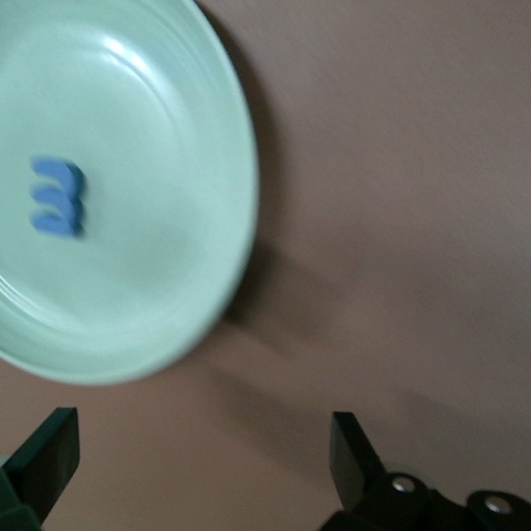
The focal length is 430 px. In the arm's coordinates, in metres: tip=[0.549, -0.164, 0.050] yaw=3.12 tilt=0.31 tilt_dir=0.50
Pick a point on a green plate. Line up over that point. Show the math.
Green plate: pixel (122, 89)
Going straight down, the gripper lands at: (242, 367)
Error right in the picture ≈ -0.053 m
Error up in the picture ≈ 0.134 m
Picture right, in the arm's axes = (cos(yaw), sin(yaw)) = (cos(3.12), sin(3.12)) = (-1.000, 0.022)
Picture up, in the arm's axes = (-sin(yaw), cos(yaw)) = (-0.022, -1.000)
Move = error right * picture right + error up * picture up = -0.053 * (-1.000, 0.022) + 0.134 * (-0.022, -1.000) = (0.050, -0.135) m
New position = tip + move = (0.549, -0.164) + (0.050, -0.135) = (0.599, -0.299) m
Distance to move = sqrt(0.050^2 + (-0.135)^2) = 0.144 m
Lined up before the move (within 0.02 m)? 0.144 >= 0.02, so no
